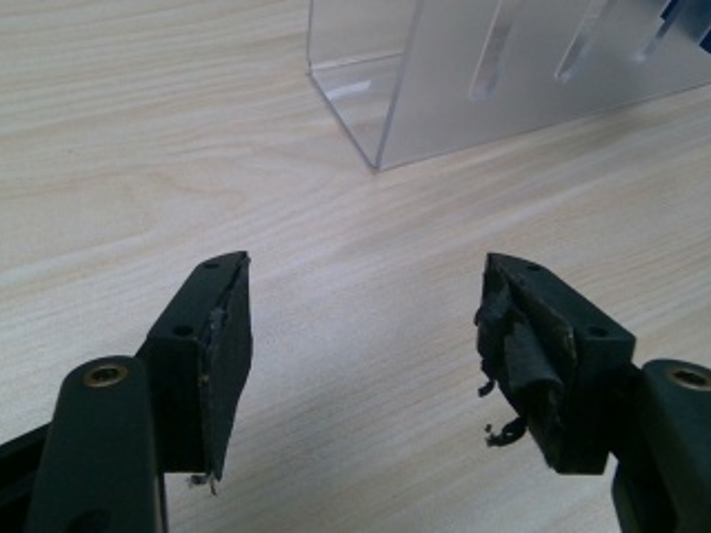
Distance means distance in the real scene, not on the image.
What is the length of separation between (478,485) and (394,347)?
42 mm

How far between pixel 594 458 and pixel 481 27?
0.121 metres

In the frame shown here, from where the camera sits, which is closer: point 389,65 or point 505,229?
point 505,229

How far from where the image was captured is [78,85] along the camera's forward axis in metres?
0.185

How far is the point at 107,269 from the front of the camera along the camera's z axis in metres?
0.143

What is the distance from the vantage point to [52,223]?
5.85 inches

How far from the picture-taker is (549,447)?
8.0 centimetres

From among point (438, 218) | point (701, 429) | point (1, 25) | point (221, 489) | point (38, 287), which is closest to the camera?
point (701, 429)

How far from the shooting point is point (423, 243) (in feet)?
0.547

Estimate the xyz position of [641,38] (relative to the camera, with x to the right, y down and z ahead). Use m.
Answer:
(0.107, -0.086, 0.187)

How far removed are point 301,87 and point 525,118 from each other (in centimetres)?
9.2

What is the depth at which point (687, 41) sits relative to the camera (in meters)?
0.204

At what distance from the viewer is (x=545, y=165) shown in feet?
0.649

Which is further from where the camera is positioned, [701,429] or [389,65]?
[389,65]

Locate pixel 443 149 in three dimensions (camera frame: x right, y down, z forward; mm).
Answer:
(34, -45, 188)

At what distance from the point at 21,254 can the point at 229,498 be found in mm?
97

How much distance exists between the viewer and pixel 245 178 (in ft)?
0.561

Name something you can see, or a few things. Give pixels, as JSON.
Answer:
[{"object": "clear rack", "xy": [434, 89]}]
